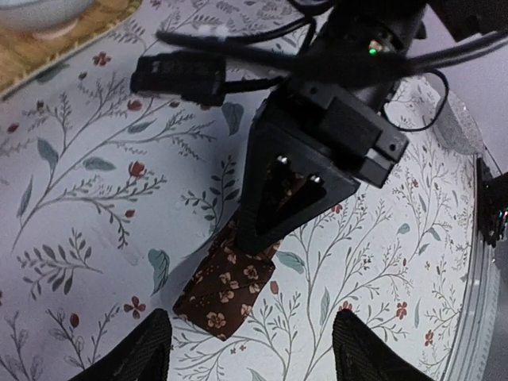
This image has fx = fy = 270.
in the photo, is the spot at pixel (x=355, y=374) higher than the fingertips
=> no
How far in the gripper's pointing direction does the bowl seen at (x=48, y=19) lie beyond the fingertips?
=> about 106 millimeters
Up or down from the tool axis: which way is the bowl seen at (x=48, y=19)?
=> up
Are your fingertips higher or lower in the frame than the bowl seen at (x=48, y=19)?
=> lower
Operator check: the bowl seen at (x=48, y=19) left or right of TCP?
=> left
